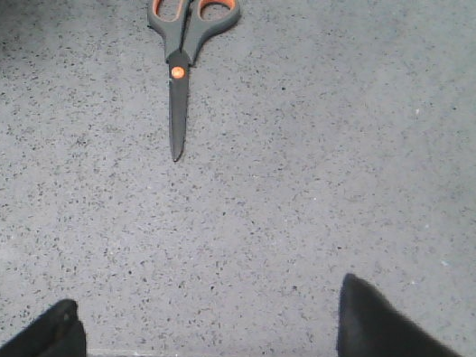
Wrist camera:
Is the scissors at pixel (182, 68) right of the gripper or left of it?
Answer:
Left.
In the end effector frame, what up/down move lines me up with the scissors at pixel (182, 68)?
Answer:
0.049 m up.
